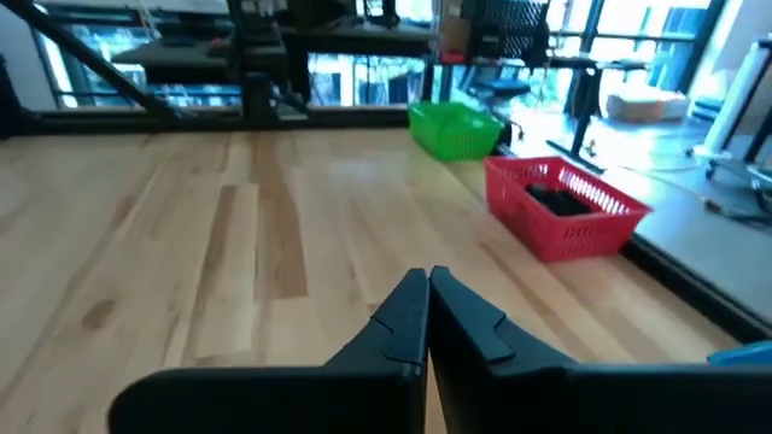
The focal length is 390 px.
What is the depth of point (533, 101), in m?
3.792
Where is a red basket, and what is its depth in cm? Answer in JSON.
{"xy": [561, 239], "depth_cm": 36.1}
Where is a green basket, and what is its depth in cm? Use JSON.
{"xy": [454, 132], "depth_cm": 58.1}
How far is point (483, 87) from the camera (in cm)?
353.7
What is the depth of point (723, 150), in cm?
323.5
